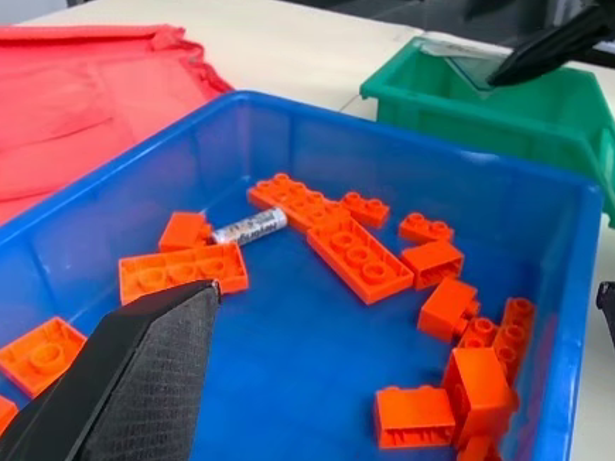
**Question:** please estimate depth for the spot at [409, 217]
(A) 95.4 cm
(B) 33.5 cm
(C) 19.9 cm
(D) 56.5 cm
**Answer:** (B)

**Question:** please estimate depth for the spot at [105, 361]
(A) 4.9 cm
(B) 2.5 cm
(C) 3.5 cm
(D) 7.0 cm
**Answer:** (D)

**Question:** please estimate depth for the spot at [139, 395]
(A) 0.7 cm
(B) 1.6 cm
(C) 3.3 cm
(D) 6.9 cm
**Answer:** (D)

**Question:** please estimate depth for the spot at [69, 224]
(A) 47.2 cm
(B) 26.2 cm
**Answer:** (B)

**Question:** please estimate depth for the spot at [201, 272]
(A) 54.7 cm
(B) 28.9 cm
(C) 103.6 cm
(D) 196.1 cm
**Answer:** (B)

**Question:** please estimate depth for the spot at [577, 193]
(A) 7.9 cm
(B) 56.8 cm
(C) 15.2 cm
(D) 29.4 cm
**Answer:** (D)

